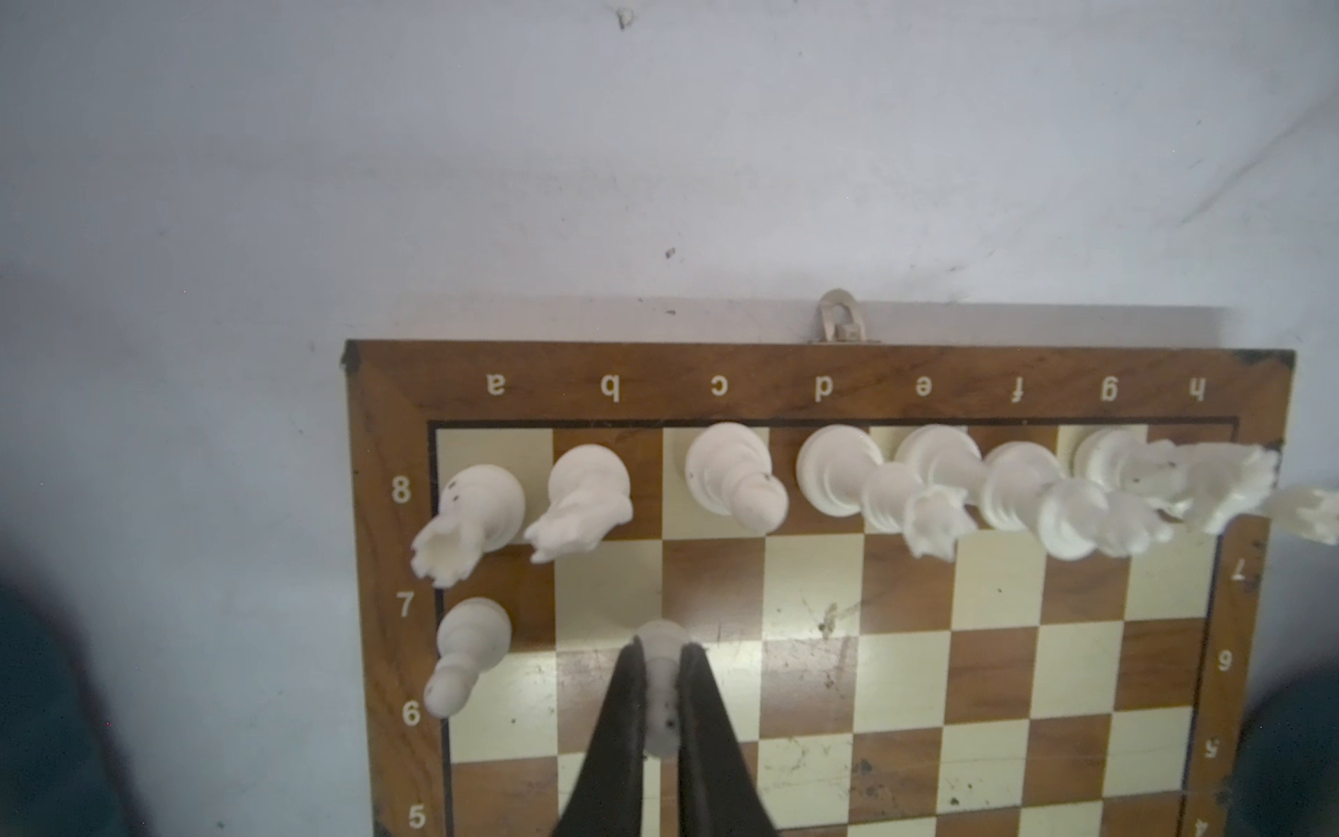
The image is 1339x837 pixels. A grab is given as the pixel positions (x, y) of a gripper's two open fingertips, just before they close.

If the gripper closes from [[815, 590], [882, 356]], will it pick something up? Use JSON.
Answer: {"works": true}

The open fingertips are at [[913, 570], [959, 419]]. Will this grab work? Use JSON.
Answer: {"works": false, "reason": "slips"}

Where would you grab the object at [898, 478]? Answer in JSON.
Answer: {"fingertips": [[822, 598], [877, 346]]}

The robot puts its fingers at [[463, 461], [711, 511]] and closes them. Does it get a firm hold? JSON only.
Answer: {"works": false, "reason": "blocked"}

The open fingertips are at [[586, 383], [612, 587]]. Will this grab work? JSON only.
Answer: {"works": true}

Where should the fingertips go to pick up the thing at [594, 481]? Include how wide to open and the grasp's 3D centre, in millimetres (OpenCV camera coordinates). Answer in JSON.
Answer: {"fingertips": [[560, 414], [608, 557]], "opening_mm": 32, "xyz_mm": [-17, 16, 102]}

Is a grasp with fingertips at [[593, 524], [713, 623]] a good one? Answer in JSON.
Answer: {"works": false, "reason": "misses"}

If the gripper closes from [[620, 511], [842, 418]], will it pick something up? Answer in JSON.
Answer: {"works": false, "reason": "blocked"}

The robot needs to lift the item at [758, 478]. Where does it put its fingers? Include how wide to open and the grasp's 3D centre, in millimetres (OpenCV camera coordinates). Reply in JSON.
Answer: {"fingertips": [[695, 566], [755, 375]], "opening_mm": 42, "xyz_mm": [14, 14, 104]}

